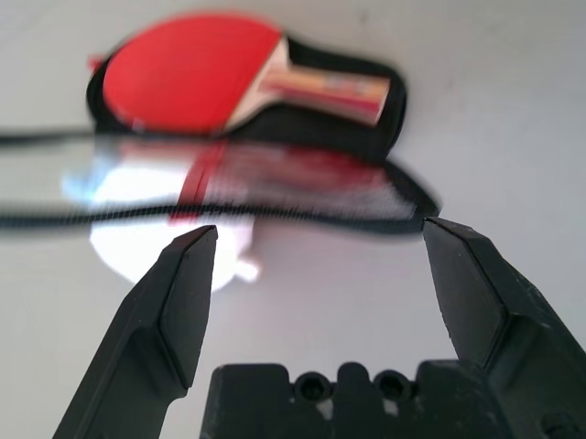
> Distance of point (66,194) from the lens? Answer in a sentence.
The distance between the camera and point (66,194) comes out to 27.0 cm.
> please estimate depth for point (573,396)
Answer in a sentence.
The estimated depth of point (573,396) from the camera is 6.2 cm.
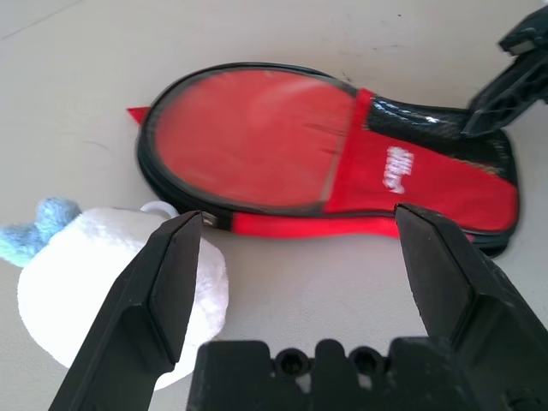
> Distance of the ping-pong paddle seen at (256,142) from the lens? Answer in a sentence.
The distance between the camera and the ping-pong paddle seen at (256,142) comes out to 26.0 cm.
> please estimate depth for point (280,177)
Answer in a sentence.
The estimated depth of point (280,177) from the camera is 24.1 cm.
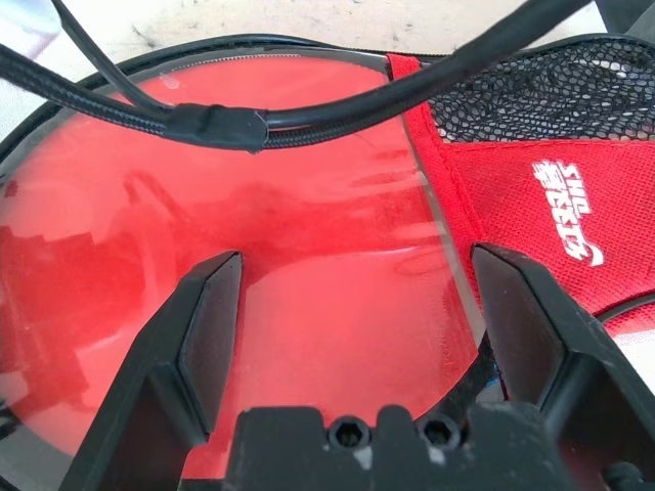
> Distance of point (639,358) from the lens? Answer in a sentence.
The distance between the camera and point (639,358) comes out to 13.7 cm.
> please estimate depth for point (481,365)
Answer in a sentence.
The estimated depth of point (481,365) from the camera is 13.0 cm.
